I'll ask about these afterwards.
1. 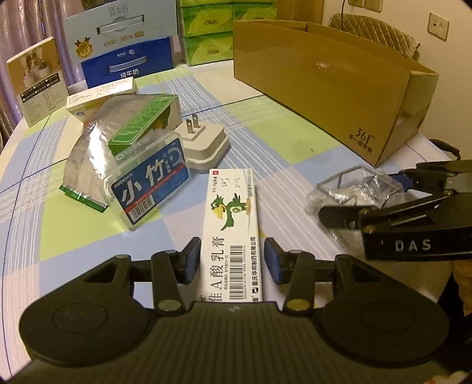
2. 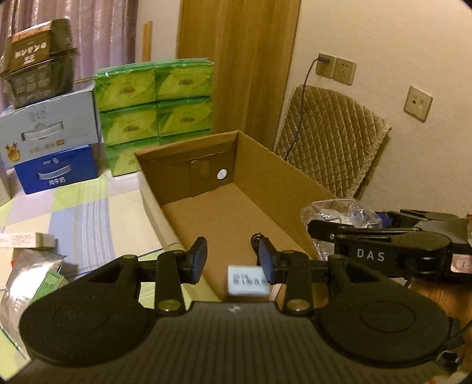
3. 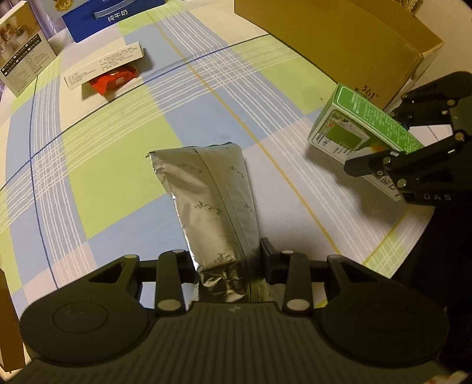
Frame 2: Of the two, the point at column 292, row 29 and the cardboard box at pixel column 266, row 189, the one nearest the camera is the cardboard box at pixel column 266, row 189.
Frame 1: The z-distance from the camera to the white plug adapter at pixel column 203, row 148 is 8 inches.
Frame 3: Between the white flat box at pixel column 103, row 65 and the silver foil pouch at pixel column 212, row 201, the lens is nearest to the silver foil pouch.
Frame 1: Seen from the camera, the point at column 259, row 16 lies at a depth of 18 inches.
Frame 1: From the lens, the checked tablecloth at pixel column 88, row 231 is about 7 inches away.
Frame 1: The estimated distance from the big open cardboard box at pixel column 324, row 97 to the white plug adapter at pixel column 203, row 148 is 7 inches.
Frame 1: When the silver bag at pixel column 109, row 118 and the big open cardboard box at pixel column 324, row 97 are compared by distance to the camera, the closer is the silver bag.
